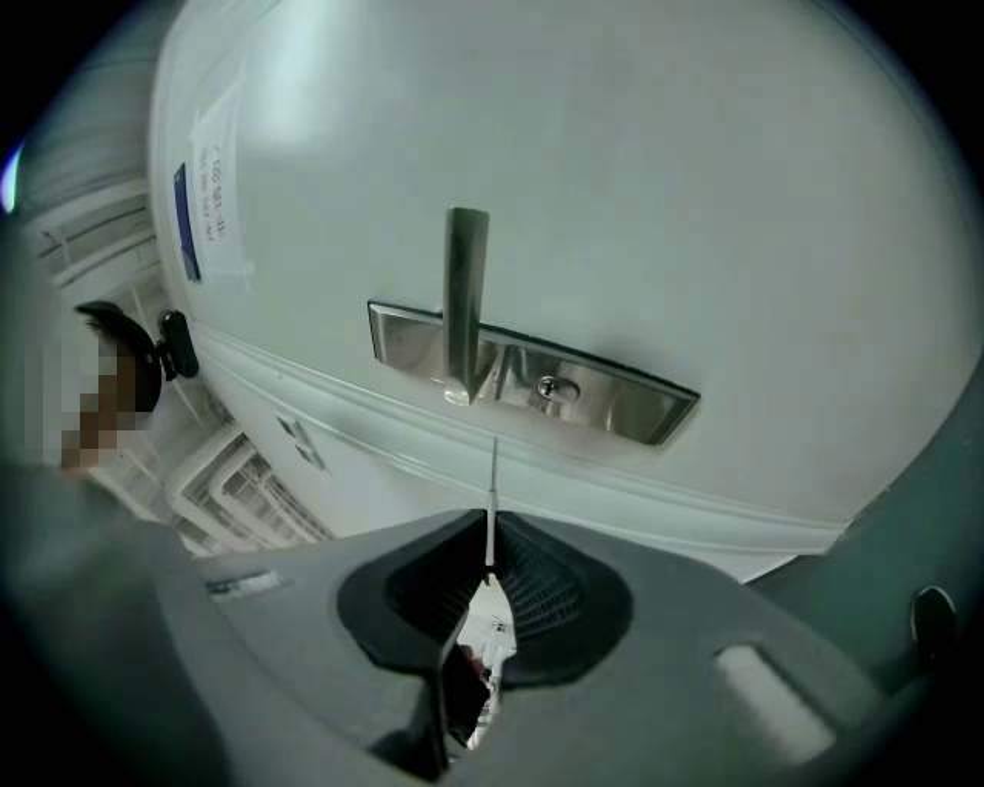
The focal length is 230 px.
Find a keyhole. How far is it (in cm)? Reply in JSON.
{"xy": [549, 392], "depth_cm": 20.0}
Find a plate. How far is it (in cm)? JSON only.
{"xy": [614, 401], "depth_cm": 18.8}
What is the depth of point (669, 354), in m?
0.16
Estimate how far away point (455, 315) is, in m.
0.12
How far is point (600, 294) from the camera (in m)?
0.15
